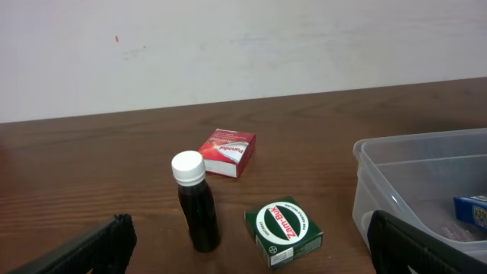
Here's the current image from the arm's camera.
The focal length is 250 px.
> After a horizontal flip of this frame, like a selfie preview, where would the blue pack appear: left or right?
left
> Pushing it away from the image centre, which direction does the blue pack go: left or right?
right
